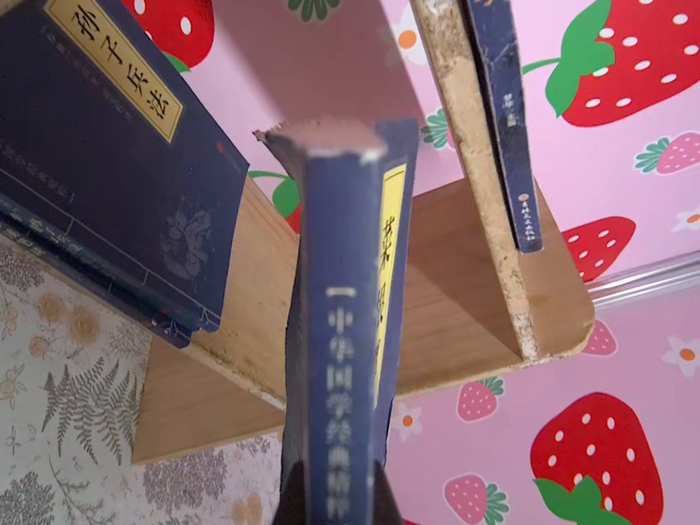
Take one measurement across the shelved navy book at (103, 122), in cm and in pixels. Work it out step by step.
True size: about 13.4 cm
Edge pixels: (24, 245), (154, 46)
Size in the image = sqrt((154 - 24)^2 + (245 - 46)^2) = 238 px
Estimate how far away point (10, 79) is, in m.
0.20
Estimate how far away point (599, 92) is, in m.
0.52
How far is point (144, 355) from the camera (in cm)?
55.0
